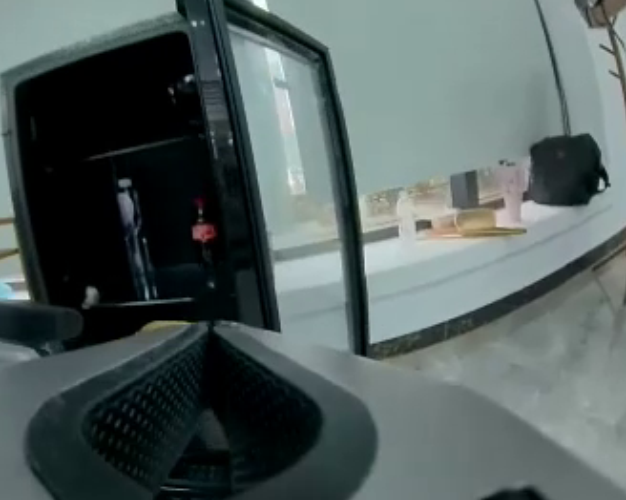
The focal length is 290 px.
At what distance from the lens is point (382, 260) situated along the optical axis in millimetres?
1148

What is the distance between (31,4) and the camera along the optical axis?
55.5cm

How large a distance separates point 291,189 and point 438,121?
1.060m

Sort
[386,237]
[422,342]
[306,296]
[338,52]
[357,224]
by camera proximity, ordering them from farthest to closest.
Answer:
[386,237] → [422,342] → [338,52] → [357,224] → [306,296]

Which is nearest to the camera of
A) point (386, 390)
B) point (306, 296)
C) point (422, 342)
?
point (386, 390)

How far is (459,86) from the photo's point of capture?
121.3cm

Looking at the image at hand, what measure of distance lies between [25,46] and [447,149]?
1.962 metres

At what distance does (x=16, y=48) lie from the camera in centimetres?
60.0

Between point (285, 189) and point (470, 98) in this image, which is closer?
point (285, 189)

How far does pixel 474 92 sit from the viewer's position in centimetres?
124.5

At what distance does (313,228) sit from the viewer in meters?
0.547

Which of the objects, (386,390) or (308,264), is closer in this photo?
(386,390)

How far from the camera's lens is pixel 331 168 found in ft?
2.004

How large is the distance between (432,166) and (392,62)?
477 millimetres

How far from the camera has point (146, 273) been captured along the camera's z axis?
64.1cm

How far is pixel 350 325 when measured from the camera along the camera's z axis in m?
0.715

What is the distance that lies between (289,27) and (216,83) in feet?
0.771

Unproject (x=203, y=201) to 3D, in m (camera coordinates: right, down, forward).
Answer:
(-0.236, -0.101, 0.595)

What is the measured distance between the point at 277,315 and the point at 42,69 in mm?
511

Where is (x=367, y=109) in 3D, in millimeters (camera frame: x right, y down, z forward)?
(245, -547, 1113)

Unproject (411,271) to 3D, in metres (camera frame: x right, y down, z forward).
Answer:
(0.349, 0.083, 1.091)

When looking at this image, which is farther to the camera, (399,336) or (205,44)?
(399,336)

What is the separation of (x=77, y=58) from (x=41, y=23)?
1084 millimetres
